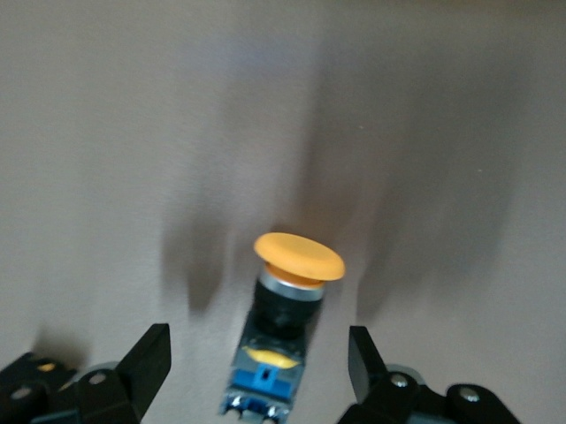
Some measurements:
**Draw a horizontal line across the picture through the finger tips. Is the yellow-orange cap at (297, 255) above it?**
Yes

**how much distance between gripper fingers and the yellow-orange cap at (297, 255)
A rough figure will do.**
About 2 in

